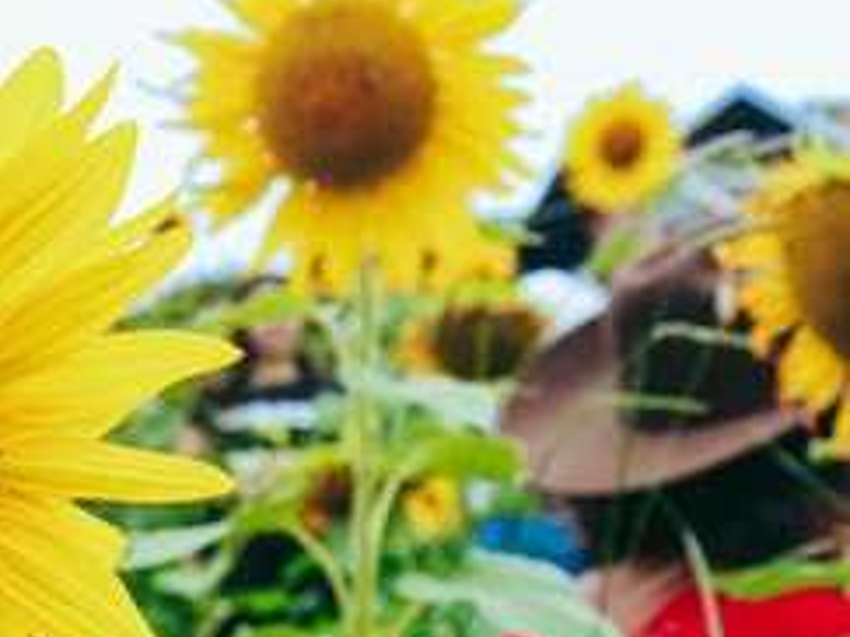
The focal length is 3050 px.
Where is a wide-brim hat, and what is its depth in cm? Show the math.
Location: (645, 390)
Endpoints: (522, 446), (746, 341)
Size in the image = sqrt((746 - 522)**2 + (446 - 341)**2) = 247 px
True size ~ 27.0 cm
Depth = focal length * true size / size in the image = 3050 * 27.0 / 247 = 333.4 cm
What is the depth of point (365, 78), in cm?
294.9
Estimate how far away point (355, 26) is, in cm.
297.2
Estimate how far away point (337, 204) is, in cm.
304.1
